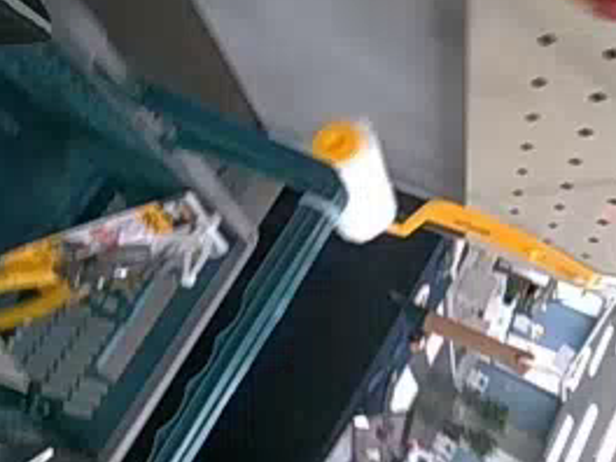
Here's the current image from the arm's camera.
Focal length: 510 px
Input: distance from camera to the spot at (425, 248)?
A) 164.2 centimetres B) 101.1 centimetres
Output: A) 164.2 centimetres
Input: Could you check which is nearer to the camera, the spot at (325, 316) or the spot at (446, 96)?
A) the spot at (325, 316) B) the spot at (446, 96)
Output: B) the spot at (446, 96)
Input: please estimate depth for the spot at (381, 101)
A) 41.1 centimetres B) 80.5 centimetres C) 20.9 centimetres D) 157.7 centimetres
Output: A) 41.1 centimetres
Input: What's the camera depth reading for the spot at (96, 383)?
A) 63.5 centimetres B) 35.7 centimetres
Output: B) 35.7 centimetres
